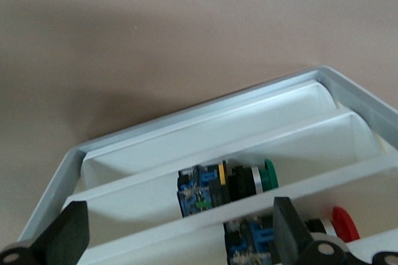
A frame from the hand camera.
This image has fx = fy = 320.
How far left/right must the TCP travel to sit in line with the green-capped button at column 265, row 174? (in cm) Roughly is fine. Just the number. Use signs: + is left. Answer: -6
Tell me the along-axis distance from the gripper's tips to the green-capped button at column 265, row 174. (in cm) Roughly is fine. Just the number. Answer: 8
